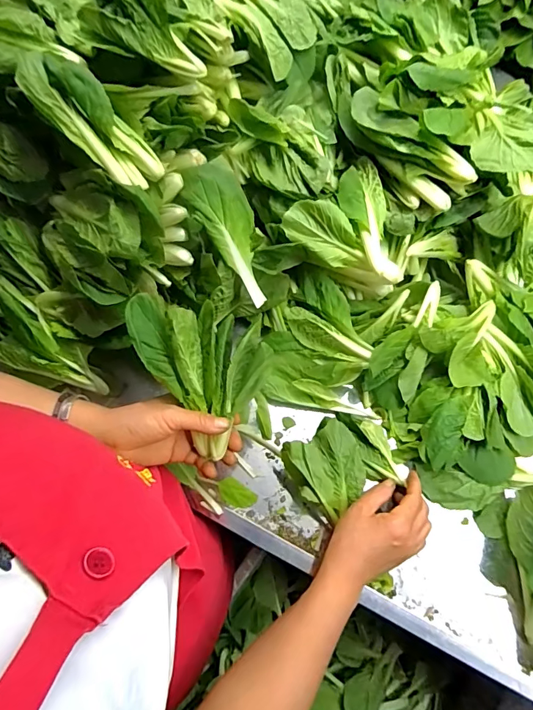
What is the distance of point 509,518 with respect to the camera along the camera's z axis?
464mm

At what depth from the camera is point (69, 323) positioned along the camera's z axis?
50.3 centimetres

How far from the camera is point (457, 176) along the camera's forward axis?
429mm

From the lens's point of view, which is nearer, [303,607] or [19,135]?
[303,607]

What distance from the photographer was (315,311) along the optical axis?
50.1 centimetres

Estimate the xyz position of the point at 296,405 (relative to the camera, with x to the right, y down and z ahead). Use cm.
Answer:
(3.6, 6.2, 51.5)

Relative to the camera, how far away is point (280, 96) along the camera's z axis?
18.77 inches

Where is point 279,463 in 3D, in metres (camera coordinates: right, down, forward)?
(0.015, 0.129, 0.499)

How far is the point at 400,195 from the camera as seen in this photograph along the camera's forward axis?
0.47 meters

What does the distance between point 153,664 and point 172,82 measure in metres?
0.53

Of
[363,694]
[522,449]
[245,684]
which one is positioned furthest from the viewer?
[363,694]

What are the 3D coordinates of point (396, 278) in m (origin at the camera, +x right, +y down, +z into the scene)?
(0.143, -0.083, 0.457)

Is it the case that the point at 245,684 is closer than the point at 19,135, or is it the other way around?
the point at 245,684

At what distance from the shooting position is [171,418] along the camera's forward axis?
38.8 cm

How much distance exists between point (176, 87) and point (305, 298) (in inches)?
10.69

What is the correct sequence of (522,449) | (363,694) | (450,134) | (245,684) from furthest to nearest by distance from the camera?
(363,694) > (522,449) > (450,134) > (245,684)

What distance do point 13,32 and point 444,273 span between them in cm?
54.4

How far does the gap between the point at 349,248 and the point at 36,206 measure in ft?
1.26

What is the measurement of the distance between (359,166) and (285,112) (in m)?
0.10

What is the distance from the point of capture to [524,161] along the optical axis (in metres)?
0.41

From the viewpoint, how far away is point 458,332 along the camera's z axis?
46.3 centimetres

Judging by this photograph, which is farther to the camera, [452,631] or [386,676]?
[386,676]

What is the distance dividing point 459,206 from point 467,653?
1.545ft
